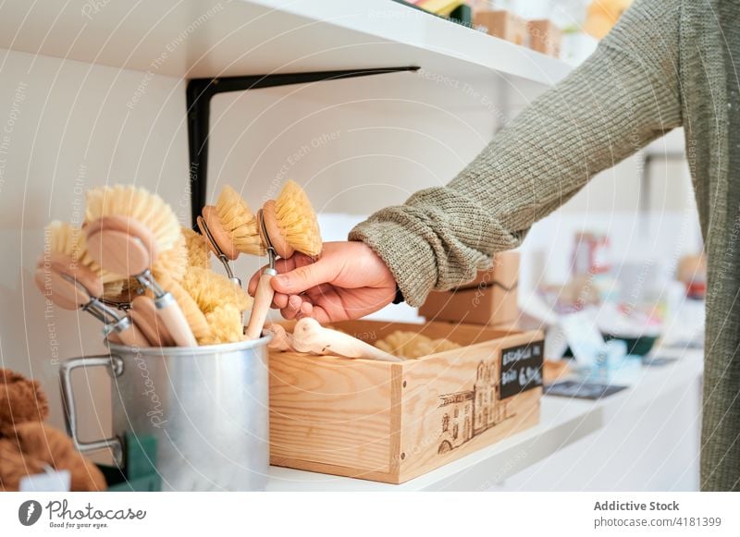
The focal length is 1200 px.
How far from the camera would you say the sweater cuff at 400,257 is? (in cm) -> 128.0 cm
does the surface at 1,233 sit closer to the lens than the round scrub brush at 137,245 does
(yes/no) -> no
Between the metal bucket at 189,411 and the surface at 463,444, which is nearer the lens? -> the metal bucket at 189,411
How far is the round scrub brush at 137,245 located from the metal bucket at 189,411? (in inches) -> 6.9 in
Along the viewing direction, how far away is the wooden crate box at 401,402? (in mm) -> 1245 mm
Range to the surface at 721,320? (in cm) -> 136.2 cm
